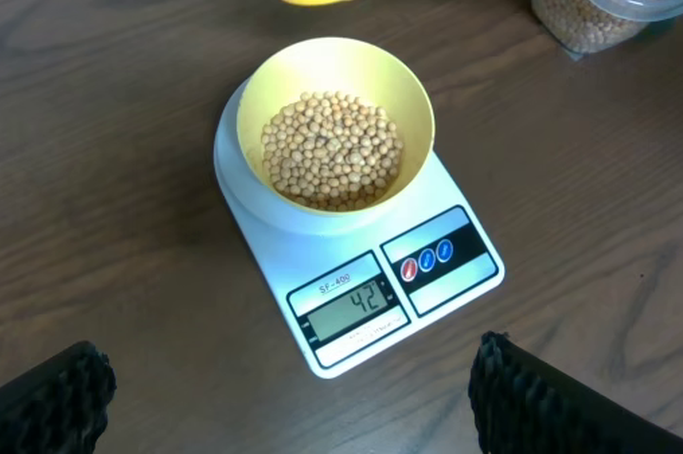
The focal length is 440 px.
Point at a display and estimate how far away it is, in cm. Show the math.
Location: (362, 301)
Edges: (313, 329), (381, 291)
Size in pixels = sqrt((381 - 313)**2 + (329 - 291)**2) = 78 px
True size ~ 5.3 cm
Depth = focal length * true size / size in pixels = 440 * 5.3 / 78 = 29.9 cm
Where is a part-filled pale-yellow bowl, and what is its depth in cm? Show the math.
Location: (323, 65)
Edges: (238, 126), (433, 126)
Size in pixels = 433 - 238 = 195 px
True size ~ 11.9 cm
Depth = focal length * true size / size in pixels = 440 * 11.9 / 195 = 26.9 cm
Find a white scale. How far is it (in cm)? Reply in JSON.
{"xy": [371, 273], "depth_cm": 29.6}
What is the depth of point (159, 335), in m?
0.304
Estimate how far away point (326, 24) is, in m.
0.387
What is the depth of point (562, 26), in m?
0.359
